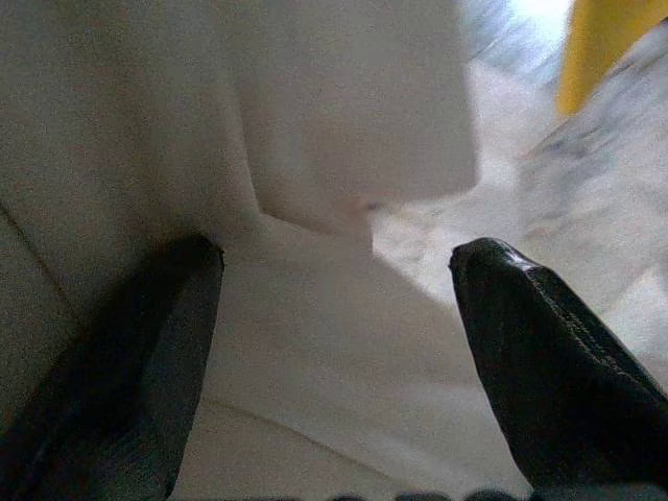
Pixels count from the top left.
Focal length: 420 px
i need the depth for the spot at pixel (198, 375)
(in meters) Number only.
Answer: 0.082
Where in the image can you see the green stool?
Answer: not in the image
